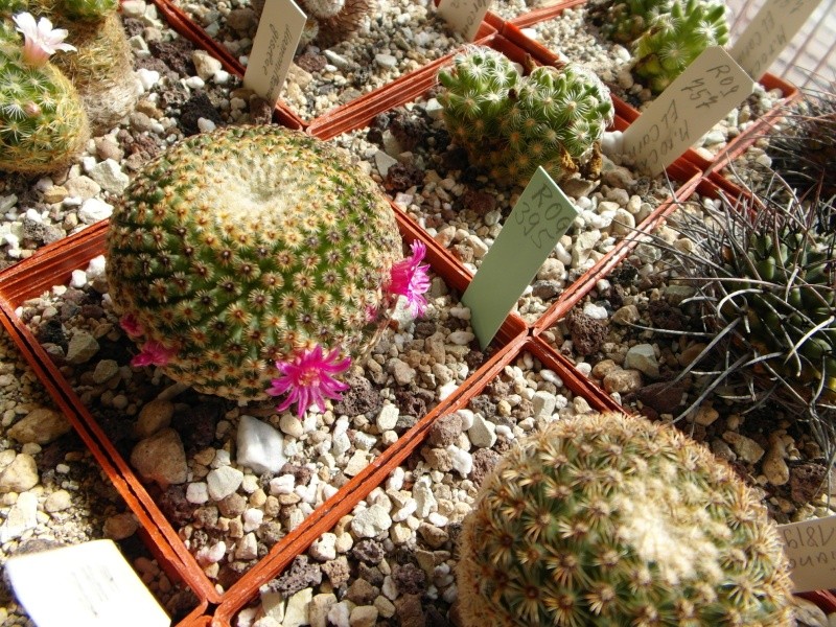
How much jaw opening does the plant tag in soil at (518, 253) require? A rough figure will do.
-> 1 centimeter.
